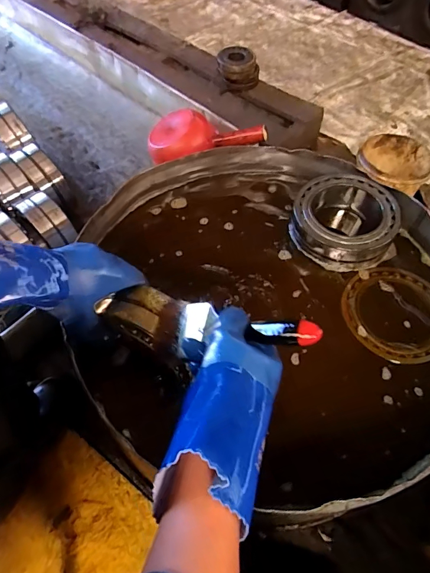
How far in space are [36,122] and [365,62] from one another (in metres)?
1.04

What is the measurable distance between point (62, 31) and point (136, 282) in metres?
0.93

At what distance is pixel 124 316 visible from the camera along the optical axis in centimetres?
44.7

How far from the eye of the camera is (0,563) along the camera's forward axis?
615 millimetres

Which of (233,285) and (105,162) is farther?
(105,162)

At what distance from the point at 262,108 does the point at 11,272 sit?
2.919ft

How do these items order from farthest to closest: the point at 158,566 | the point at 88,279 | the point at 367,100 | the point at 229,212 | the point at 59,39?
the point at 367,100 → the point at 59,39 → the point at 229,212 → the point at 88,279 → the point at 158,566

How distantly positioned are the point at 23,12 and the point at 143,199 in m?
0.85

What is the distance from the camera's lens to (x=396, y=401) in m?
0.49

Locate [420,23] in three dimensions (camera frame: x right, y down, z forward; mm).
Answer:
(674, -862, 1293)

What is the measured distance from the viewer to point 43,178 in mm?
761

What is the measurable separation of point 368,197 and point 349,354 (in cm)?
26.1

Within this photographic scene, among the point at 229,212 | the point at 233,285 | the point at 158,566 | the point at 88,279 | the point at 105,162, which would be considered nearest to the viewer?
the point at 158,566

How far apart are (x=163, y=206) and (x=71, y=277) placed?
0.851 feet

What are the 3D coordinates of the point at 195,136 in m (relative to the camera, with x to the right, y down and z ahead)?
(-0.041, -0.312, 0.821)

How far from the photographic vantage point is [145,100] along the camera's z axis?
993mm

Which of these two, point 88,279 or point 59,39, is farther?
point 59,39

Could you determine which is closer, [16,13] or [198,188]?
[198,188]

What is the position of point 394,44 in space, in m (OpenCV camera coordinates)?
(0.608, -0.822, 1.335)

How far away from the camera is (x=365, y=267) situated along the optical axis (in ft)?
1.93

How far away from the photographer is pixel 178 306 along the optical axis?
453 millimetres

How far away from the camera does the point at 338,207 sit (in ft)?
2.08

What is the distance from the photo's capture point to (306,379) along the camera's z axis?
507 mm
